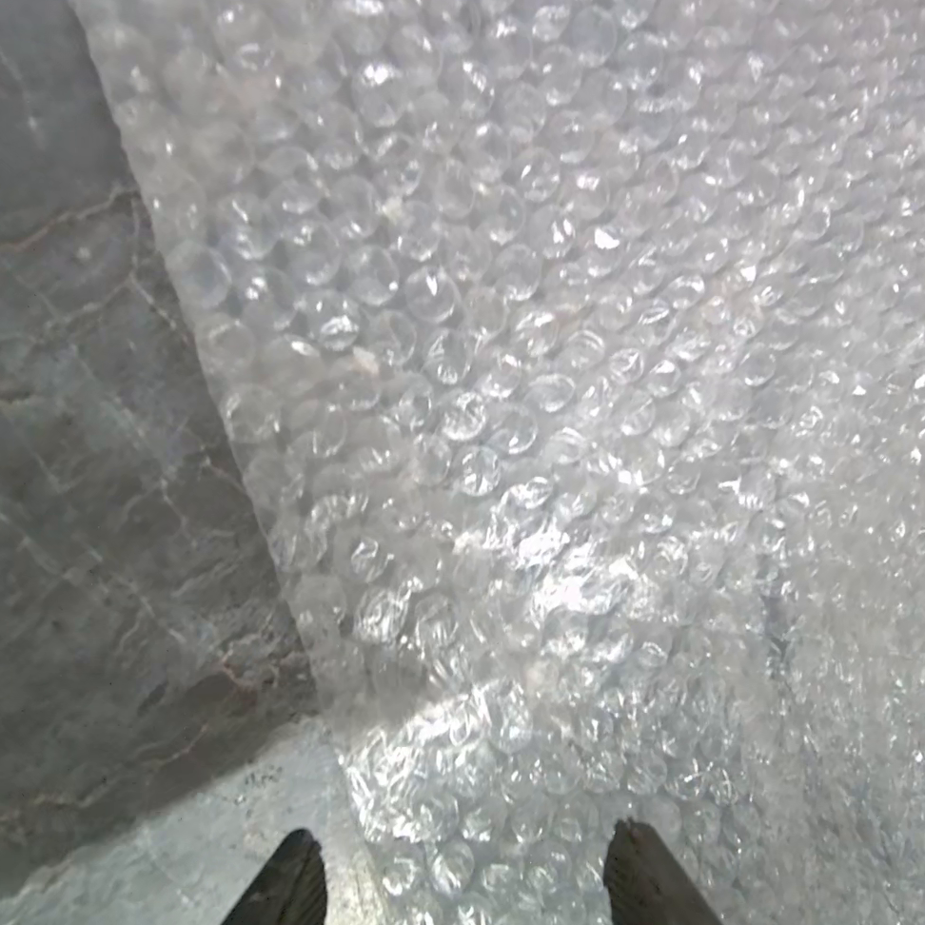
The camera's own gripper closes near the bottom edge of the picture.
Can you tell me the distance from the gripper's fingers to the bubble wrap at (658, 269)? Measure in millimetres.

around 110 mm

